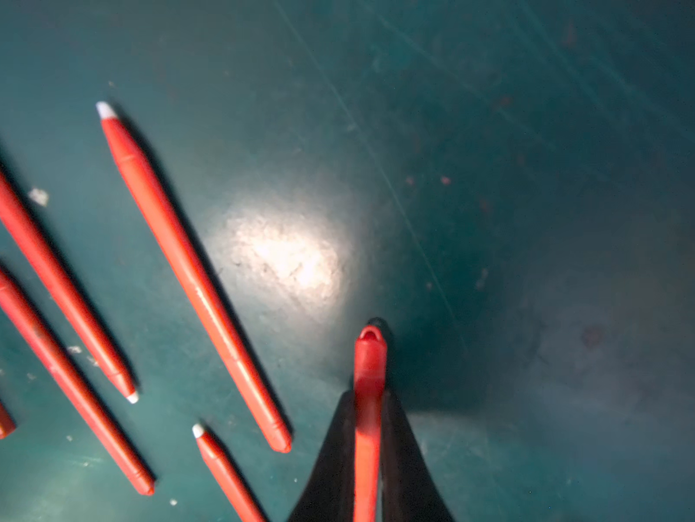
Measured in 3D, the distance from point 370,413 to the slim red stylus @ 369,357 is 1.9 centimetres.
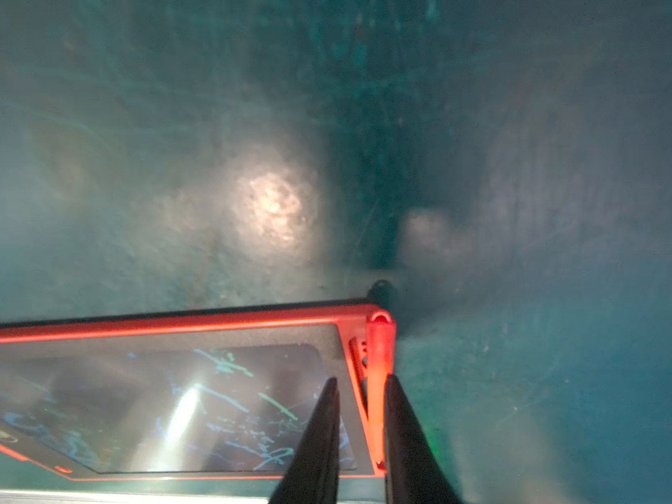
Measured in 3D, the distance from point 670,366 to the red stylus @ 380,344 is 11.9 centimetres.
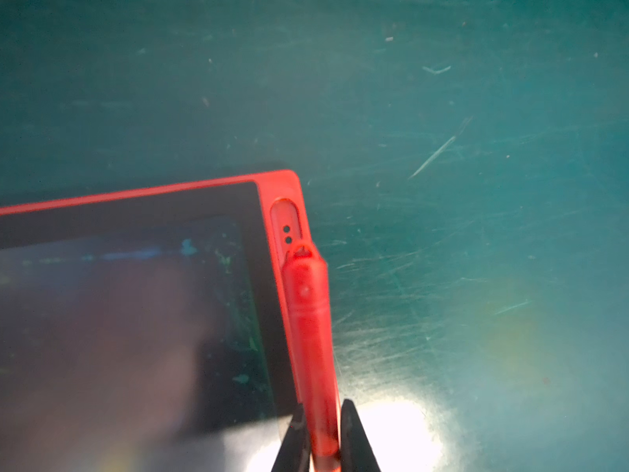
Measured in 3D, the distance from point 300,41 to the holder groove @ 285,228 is 6.4 centimetres.
